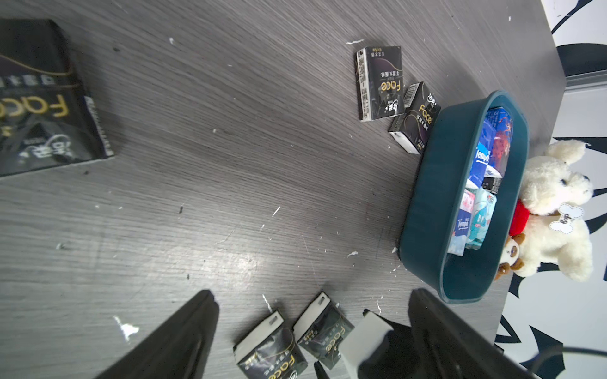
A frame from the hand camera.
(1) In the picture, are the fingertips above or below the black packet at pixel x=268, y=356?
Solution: above
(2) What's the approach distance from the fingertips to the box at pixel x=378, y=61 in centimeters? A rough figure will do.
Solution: 17 cm
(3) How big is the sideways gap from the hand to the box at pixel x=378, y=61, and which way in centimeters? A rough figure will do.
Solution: 7 cm to the right
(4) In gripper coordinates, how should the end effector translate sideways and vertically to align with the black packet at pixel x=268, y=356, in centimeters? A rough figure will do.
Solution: 3 cm to the left, then 12 cm down
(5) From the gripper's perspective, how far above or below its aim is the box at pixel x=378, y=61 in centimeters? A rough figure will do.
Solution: 9 cm up
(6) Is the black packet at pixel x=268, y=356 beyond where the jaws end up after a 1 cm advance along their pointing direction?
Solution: yes
